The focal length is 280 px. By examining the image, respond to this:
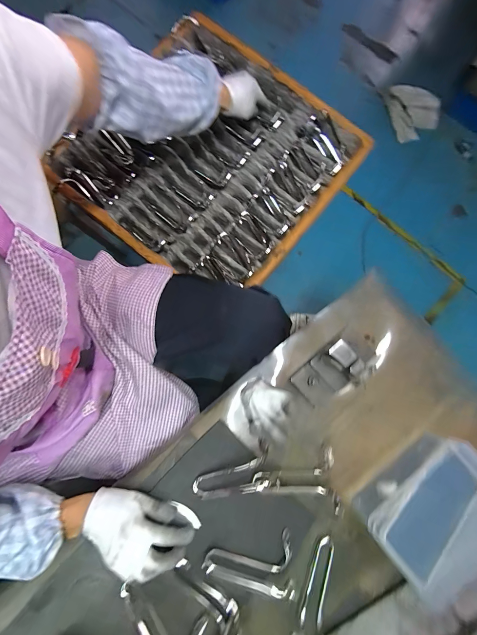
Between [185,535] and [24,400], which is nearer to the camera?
[24,400]

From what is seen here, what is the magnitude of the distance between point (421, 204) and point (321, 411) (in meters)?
1.587

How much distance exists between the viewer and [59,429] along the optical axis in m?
0.408

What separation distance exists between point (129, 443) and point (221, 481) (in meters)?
0.173

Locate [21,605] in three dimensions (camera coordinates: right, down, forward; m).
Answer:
(-0.325, 0.431, 0.413)

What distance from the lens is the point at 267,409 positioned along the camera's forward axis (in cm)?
38.8

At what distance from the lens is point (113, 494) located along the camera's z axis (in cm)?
40.7

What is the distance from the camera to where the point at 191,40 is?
2.215ft

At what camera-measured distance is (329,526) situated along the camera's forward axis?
0.422m

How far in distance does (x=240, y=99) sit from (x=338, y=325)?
1.554ft

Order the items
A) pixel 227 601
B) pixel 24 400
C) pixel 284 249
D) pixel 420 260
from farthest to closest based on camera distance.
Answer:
pixel 420 260 > pixel 284 249 > pixel 227 601 > pixel 24 400

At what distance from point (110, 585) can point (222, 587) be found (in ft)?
0.541

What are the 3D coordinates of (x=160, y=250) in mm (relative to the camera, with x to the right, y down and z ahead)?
(-180, -156, 636)

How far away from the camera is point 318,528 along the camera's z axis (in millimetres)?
419

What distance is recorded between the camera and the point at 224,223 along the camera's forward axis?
64.1 centimetres

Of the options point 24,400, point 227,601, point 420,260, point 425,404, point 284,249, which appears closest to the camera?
point 24,400

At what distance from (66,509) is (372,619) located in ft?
1.464

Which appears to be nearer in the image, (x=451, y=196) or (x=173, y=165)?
(x=173, y=165)

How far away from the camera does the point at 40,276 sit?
26.6cm

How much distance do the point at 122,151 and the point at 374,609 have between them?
970 mm

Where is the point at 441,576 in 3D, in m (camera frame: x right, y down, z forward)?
(0.268, 0.342, 0.363)

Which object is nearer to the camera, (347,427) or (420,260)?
(347,427)

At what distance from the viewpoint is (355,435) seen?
0.453 m
